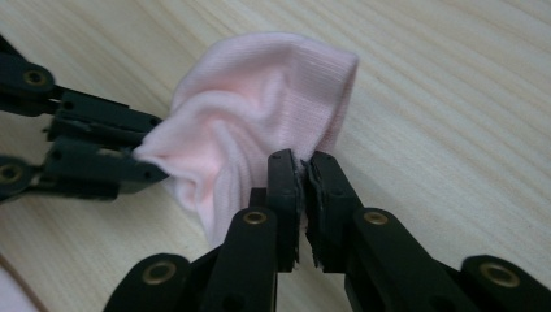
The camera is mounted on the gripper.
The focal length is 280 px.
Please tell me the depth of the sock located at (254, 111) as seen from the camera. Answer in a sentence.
The distance from the camera to the sock located at (254, 111) is 9.0cm.
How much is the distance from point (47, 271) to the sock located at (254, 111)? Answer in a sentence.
Measured in 3D, the distance from point (47, 271) to the sock located at (254, 111) is 11.5cm.
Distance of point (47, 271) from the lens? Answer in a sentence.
The camera sees point (47, 271) at a depth of 12.1cm.
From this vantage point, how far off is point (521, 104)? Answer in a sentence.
The distance from the camera to point (521, 104) is 11.7cm.
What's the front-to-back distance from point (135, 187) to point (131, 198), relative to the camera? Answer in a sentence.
The additional distance from the camera to point (131, 198), beyond point (135, 187), is 2.0cm.
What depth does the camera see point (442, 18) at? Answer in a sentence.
Along the camera's viewing axis, point (442, 18) is 12.9cm out.
